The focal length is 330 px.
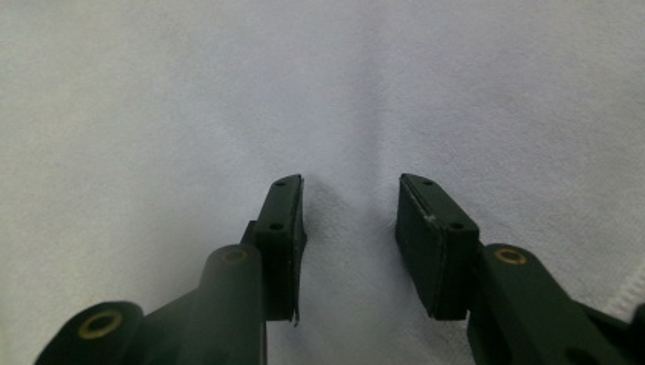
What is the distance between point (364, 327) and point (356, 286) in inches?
0.58

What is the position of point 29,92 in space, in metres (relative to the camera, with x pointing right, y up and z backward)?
(-0.170, 0.052, -0.191)

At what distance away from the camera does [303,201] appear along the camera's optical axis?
0.143 meters

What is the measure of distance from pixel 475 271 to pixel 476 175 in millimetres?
73

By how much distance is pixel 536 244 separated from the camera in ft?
0.407

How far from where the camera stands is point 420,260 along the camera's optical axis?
8.5cm

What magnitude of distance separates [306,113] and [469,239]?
0.104 m

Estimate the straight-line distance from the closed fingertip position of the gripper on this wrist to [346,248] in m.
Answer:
0.029

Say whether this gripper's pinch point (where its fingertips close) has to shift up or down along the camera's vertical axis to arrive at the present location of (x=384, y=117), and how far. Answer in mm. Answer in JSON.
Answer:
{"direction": "up", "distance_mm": 36}

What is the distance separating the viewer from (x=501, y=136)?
0.140 m

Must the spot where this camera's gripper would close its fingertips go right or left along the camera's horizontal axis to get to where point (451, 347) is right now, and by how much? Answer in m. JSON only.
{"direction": "right", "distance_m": 0.028}

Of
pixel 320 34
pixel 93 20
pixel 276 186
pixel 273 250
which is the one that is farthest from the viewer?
pixel 93 20

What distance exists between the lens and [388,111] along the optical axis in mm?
151

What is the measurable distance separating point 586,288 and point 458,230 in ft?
0.270

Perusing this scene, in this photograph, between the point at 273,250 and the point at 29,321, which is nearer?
the point at 273,250

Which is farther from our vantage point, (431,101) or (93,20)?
(93,20)

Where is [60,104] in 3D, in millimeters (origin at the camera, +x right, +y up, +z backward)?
(-146, 44, -183)

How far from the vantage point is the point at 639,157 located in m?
0.128

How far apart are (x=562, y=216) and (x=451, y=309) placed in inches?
3.16

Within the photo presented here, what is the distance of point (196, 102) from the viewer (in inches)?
6.67

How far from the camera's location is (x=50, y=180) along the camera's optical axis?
16.6 centimetres

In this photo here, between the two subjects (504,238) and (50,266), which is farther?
(50,266)

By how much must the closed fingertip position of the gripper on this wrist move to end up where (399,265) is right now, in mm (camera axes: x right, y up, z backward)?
(19, -23, -5)

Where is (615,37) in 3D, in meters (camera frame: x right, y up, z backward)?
(0.130, 0.064, -0.146)

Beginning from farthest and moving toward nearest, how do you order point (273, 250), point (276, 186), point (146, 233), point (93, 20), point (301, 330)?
1. point (93, 20)
2. point (146, 233)
3. point (301, 330)
4. point (276, 186)
5. point (273, 250)

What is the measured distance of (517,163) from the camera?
0.135 m

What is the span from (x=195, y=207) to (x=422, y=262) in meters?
0.105
